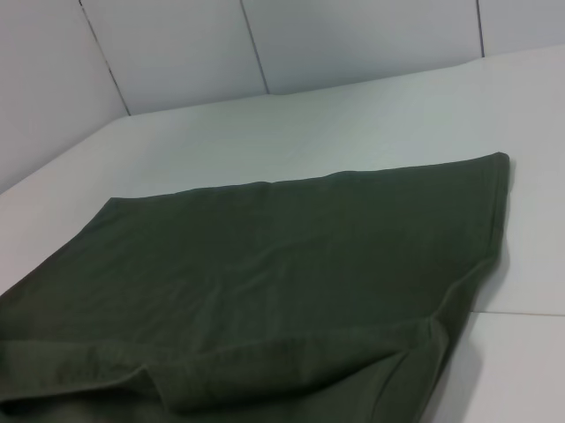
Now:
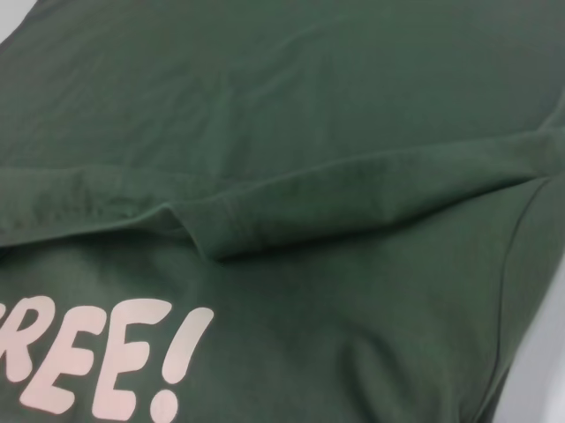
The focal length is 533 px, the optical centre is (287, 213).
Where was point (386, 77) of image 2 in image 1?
[334, 280]
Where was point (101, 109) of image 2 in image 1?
[123, 299]
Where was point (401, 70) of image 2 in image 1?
[345, 275]
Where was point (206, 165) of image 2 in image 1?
[190, 342]
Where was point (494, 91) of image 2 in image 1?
[408, 293]
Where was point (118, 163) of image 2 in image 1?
[126, 340]
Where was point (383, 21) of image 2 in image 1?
[340, 239]
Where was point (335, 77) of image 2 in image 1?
[298, 279]
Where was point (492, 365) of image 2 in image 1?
out of view
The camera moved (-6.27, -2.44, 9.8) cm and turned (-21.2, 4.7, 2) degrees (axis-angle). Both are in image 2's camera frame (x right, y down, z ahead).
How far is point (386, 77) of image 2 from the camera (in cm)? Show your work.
Match in image 1: (334, 280)
Lens distortion: small
With the camera's turn undone = (334, 280) rotated by (21.2, -4.7, -2) degrees = (289, 79)
Shift in x = 289 - 386 = -97 px
Pixels from centre = 289 - 287 = 2 px
Depth = (focal length · move right - pixels from centre · move ahead) / shift = (533 · (-6.27) - 2 · 9.8) / (-97) = (-3341.91 - 19.6) / (-97) = -3361.51 / (-97) = 34.7 cm
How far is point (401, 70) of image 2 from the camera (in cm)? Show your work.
Match in image 1: (345, 275)
Lens distortion: small
With the camera's turn undone = (345, 275) rotated by (21.2, -4.7, -2) degrees = (300, 73)
Shift in x = 300 - 401 = -101 px
Pixels from centre = 300 - 287 = 13 px
Depth = (focal length · move right - pixels from centre · move ahead) / shift = (533 · (-6.27) - 13 · 9.8) / (-101) = (-3341.91 - 127.4) / (-101) = -3469.31 / (-101) = 34.3 cm
